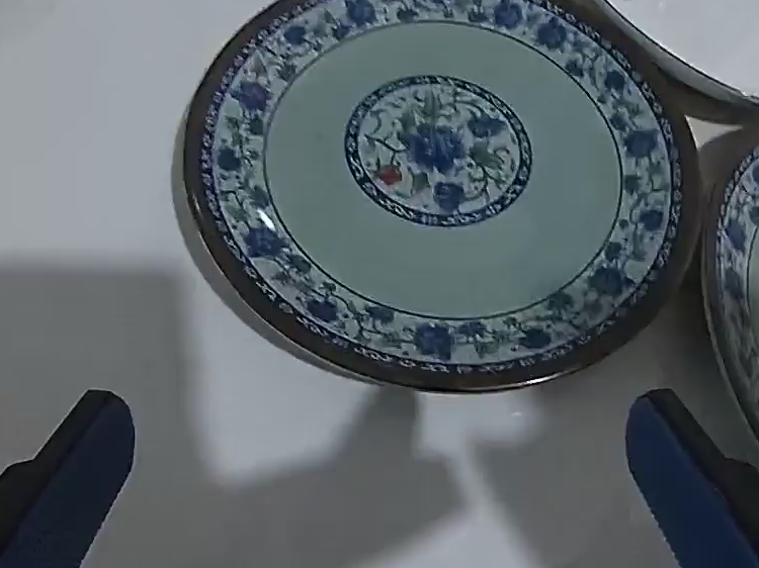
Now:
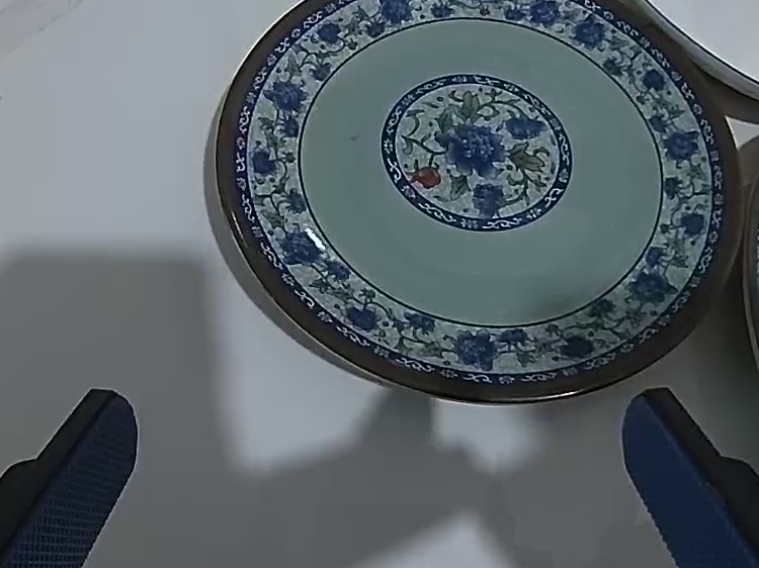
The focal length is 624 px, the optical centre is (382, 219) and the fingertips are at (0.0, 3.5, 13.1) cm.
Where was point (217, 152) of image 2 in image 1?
[184, 151]
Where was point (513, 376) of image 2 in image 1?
[470, 366]
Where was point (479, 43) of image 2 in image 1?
[442, 45]
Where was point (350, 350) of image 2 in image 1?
[311, 341]
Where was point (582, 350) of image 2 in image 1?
[540, 341]
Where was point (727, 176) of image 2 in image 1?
[686, 173]
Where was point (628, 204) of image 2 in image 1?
[587, 201]
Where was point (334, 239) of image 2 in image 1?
[296, 233]
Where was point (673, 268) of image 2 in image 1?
[631, 262]
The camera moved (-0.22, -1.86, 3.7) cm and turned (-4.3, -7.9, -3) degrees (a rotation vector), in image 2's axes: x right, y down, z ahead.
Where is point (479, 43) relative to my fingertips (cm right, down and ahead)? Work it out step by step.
Same point in image 1: (442, 45)
Lens distortion: too large to triangulate
Depth by eye: about 26.3 cm
Right of the camera: about 4.2 cm
Down from the camera: about -7.7 cm
Offset = (right, down, depth) - fingertips = (4.2, -7.7, 26.3) - (0.0, 3.5, 13.1) = (4.2, -11.2, 13.2) cm
Would the fingertips close on that exact spot? no
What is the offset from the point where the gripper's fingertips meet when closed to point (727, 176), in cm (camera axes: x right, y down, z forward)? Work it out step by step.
Same point in image 1: (686, 173)
Lens distortion: too large to triangulate
Depth by eye: about 21.4 cm
Right of the camera: about 13.3 cm
Down from the camera: about -1.7 cm
Offset = (right, down, depth) - fingertips = (13.3, -1.7, 21.4) - (0.0, 3.5, 13.1) = (13.3, -5.2, 8.3) cm
Would the fingertips close on that exact spot? no
